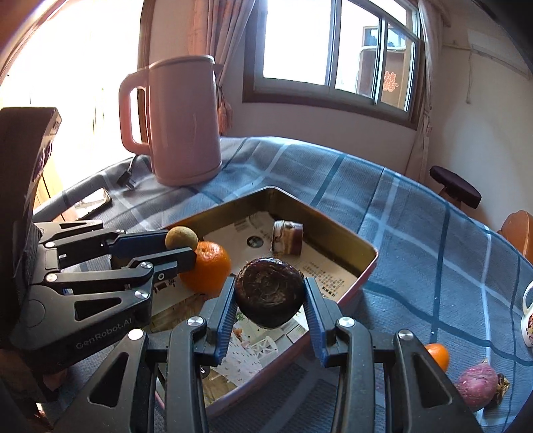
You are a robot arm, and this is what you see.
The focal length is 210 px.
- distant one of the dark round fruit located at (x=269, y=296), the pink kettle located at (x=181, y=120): the pink kettle
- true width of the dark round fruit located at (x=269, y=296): 0.04 m
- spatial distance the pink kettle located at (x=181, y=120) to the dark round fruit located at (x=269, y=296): 0.31 m
